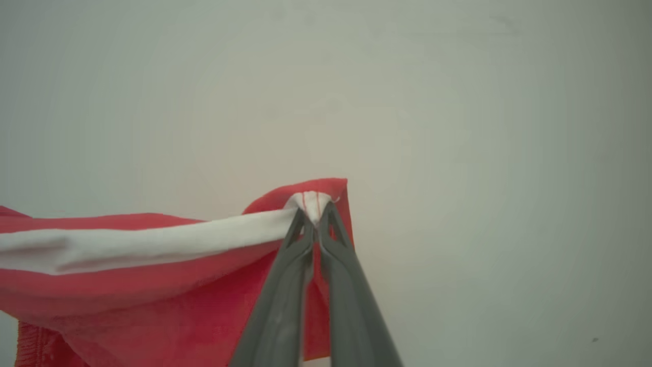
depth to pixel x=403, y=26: 34.3 centimetres
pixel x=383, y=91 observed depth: 34.8 centimetres
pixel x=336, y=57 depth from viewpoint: 36.1 centimetres
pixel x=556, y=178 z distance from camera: 31.0 centimetres
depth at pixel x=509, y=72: 31.2 centimetres
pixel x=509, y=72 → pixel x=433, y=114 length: 10.6 centimetres
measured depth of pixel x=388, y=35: 34.9 centimetres
